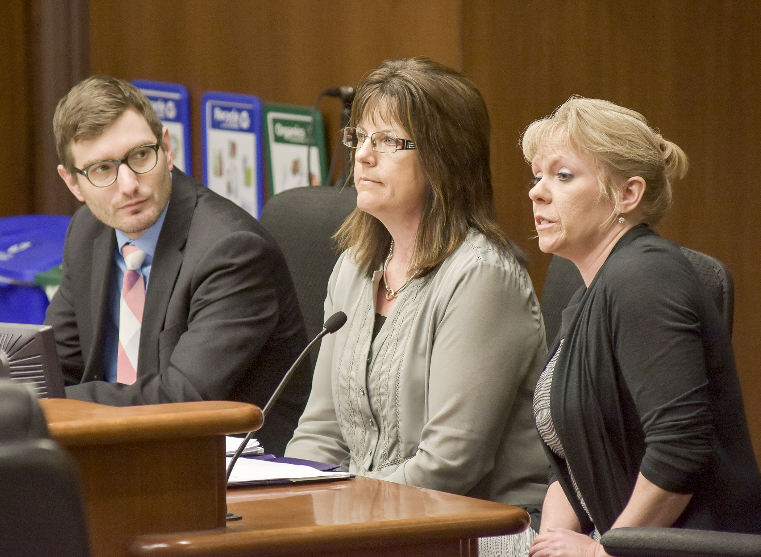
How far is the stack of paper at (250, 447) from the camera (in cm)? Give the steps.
Endpoints: (225, 447), (263, 447)
True size ≈ 4.7 cm
Size in pixels = 263 - 225 = 38 px
Focal length ≈ 4630 px
Distance from the camera = focal length · true size / size in pixels = 4630 · 4.7 / 38 = 572.7 cm
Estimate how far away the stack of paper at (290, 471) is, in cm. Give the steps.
Endpoints: (227, 483), (355, 475)
True size ≈ 15.7 cm
Size in pixels = √((355 - 227)² + (483 - 475)²) = 128 px
Distance from the camera = focal length · true size / size in pixels = 4630 · 15.7 / 128 = 567.9 cm
